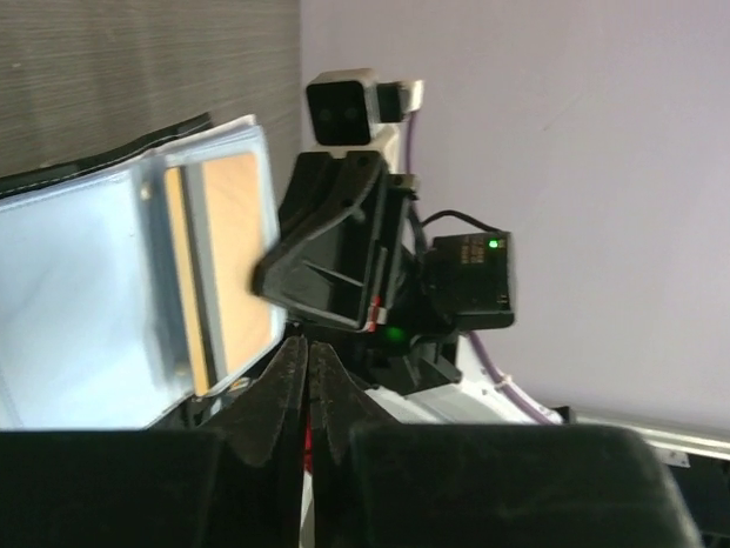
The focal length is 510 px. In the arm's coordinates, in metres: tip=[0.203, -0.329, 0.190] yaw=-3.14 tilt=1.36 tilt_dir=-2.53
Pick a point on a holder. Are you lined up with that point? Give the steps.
Holder: at (39, 294)
Spot straight below the gripper: (116, 326)
Gap right in the image: about -0.024 m
Gap up in the image: about 0.017 m
Image right, in the arm's axes = (cos(yaw), sin(yaw)) = (cos(-3.14), sin(-3.14)) = (-1.000, -0.002)
Image up, in the arm's axes = (-sin(yaw), cos(yaw)) = (0.002, -1.000)
Move = gap right * image right + gap up * image up = -0.024 * (-1.000, -0.002) + 0.017 * (0.002, -1.000) = (0.024, -0.017) m
Goal = tip + move = (0.203, -0.329) + (0.024, -0.017) = (0.227, -0.346) m
Distance to move = sqrt(0.024^2 + (-0.017)^2) = 0.029 m
Lined up (within 0.02 m)? 0.029 >= 0.02, so no
